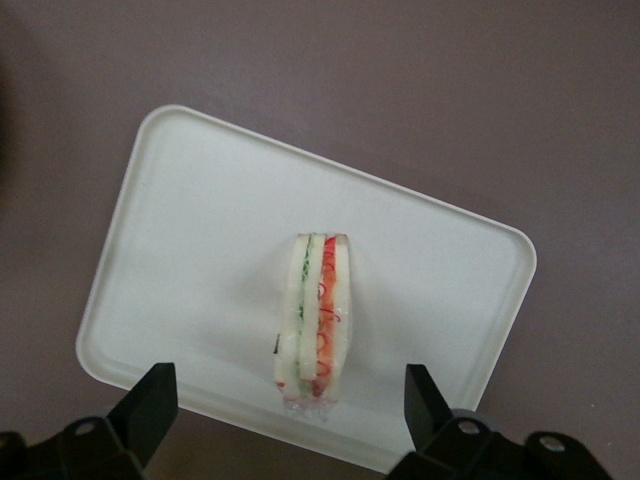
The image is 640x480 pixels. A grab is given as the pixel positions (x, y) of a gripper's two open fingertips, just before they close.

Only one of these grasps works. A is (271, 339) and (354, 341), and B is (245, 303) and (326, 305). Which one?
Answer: A

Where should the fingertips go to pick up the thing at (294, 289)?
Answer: [[264, 333], [362, 342]]

